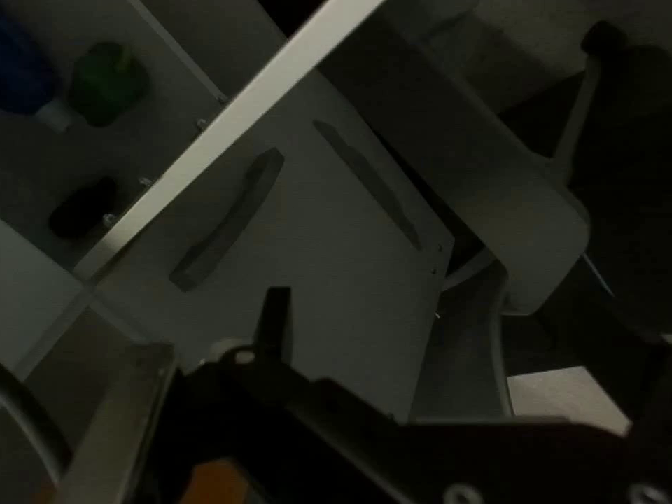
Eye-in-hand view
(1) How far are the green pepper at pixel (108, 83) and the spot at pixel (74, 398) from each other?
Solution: roughly 215 mm
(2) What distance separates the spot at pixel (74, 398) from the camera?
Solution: Estimated at 305 mm.
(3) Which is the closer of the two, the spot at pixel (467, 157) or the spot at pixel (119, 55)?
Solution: The spot at pixel (467, 157) is closer to the camera.
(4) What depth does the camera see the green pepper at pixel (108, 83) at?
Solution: 366 mm or so.
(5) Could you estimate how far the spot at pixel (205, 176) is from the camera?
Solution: Looks like 332 mm.
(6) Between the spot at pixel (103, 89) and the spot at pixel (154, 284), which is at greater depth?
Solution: Probably the spot at pixel (103, 89).
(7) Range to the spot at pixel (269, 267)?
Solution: Maybe 346 mm.
